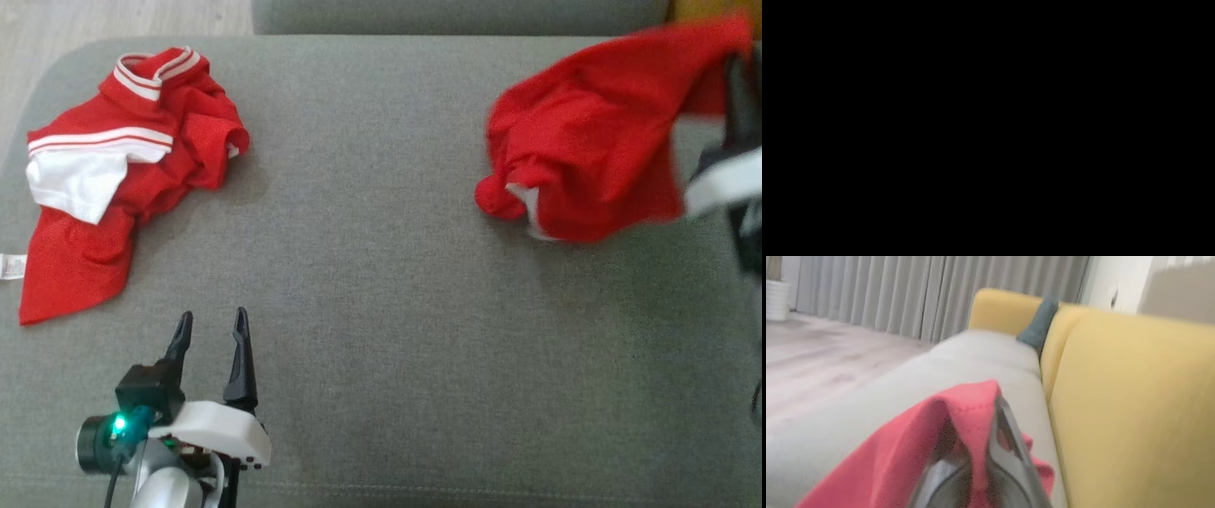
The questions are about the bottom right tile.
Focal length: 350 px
Determine whether the yellow backrest at column 1204, row 451 is positioned farther from the camera than point column 1107, row 385.
(a) No (b) Yes
a
So how far away from us is point column 870, row 420 in this picture?
(a) 0.34 m (b) 0.69 m (c) 0.49 m
b
what depth is point column 990, row 271 at
(a) 7.33 m (b) 14.81 m (c) 3.63 m
c
distance from camera to point column 1101, row 283?
(a) 1.86 m (b) 3.75 m (c) 2.64 m
c
Along the viewing direction, how far away is point column 1058, row 275?
(a) 3.58 m (b) 1.66 m
a
Straight-line distance, point column 842, row 295 to the yellow backrest at column 1204, row 451?
(a) 1.04 m (b) 3.98 m (c) 2.04 m
b
If I'm looking through this camera, how far away is point column 842, row 295?
(a) 3.78 m (b) 2.18 m
a
